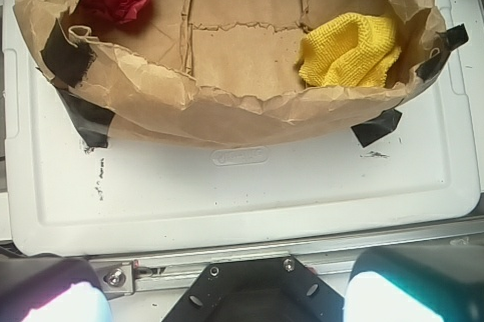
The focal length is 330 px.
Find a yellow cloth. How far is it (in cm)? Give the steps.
Location: (353, 50)
Edge pixels: (300, 50), (400, 50)
Span in the image = 400 - 300 = 100 px
Real span ≈ 7.1 cm
Depth = focal length · real span / span in the image = 330 · 7.1 / 100 = 23.4 cm
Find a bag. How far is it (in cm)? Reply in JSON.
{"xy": [136, 77], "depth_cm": 16.1}
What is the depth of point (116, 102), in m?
0.174
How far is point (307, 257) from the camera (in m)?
0.267
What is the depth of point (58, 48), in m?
0.160
